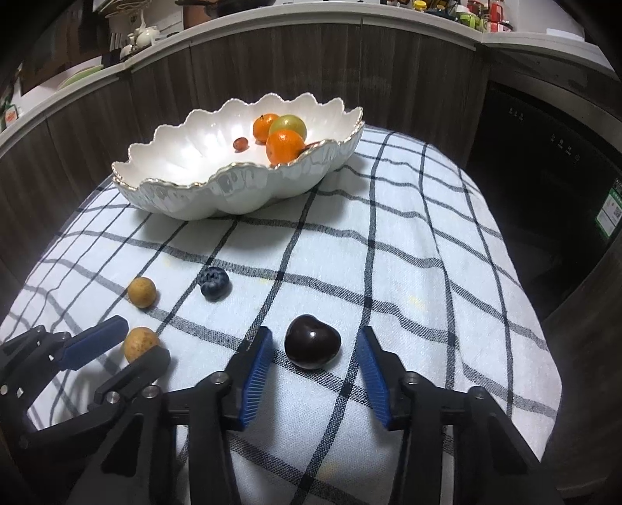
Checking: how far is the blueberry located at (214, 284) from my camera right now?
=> 14.4 cm
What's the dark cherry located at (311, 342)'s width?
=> 2.6 cm
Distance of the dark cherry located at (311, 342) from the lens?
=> 10.8 cm
